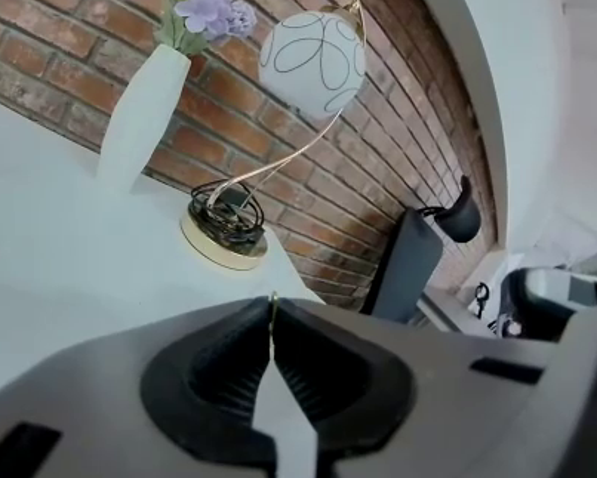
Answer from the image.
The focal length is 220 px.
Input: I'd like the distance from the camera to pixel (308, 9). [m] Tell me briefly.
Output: The range from the camera to pixel (308, 9) is 0.279 metres.
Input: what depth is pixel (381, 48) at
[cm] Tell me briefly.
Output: Along the camera's viewing axis, pixel (381, 48) is 38.3 centimetres out.
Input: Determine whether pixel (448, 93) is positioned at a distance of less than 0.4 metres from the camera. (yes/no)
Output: no
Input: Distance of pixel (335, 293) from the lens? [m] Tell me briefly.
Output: The camera is separated from pixel (335, 293) by 0.905 metres.
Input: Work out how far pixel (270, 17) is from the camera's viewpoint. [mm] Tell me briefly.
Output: From the viewpoint of this photo, pixel (270, 17) is 265 millimetres away.
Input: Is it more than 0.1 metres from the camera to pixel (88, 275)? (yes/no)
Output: yes
